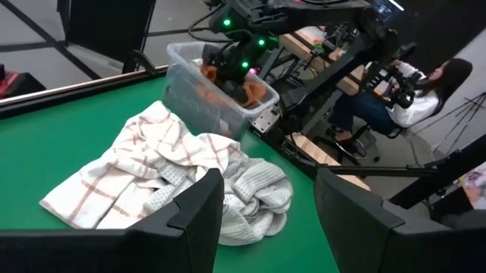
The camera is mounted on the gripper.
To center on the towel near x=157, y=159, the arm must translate left.
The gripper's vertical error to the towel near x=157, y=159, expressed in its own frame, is 13.4 cm down.
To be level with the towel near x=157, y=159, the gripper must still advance 31.4 cm.
